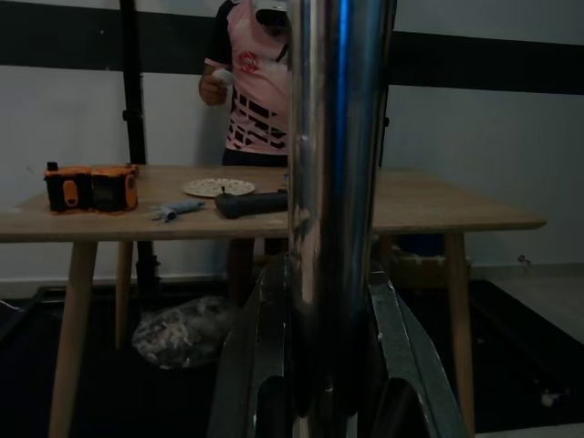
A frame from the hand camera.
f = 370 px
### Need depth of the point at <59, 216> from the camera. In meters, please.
About 0.63 meters from the camera.

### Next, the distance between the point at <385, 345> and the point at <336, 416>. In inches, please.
Around 1 inch, point to point.

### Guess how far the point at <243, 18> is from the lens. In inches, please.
I'd estimate 41 inches.

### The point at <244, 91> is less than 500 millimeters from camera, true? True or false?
False.

